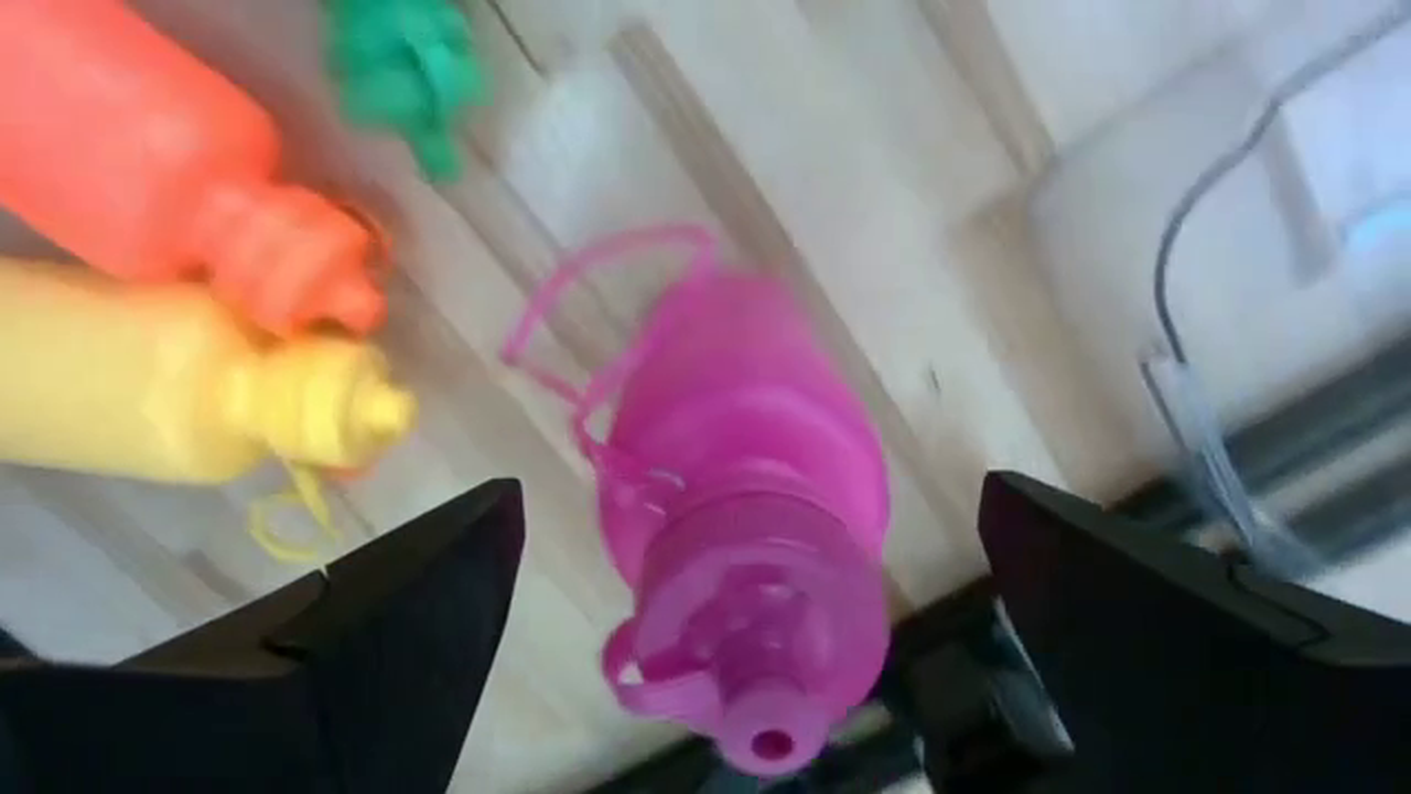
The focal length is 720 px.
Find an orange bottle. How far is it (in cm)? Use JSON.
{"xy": [139, 144], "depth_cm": 20.6}
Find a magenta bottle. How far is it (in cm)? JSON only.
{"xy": [737, 459], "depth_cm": 15.6}
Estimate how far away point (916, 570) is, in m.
0.33
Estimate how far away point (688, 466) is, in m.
0.16
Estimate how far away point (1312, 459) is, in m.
0.30
